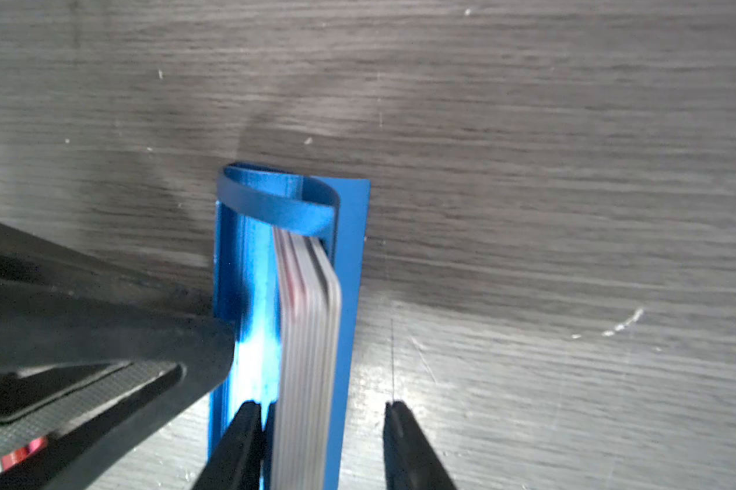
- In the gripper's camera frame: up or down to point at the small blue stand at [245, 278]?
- up
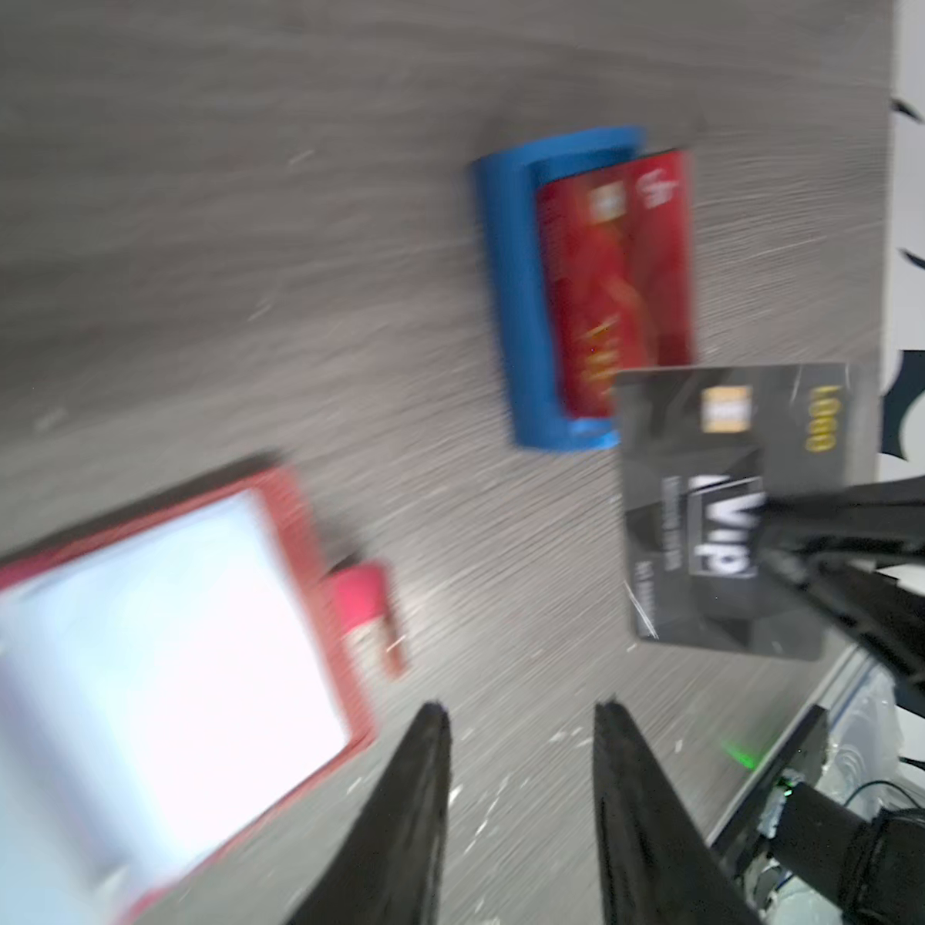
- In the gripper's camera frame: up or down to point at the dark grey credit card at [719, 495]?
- up
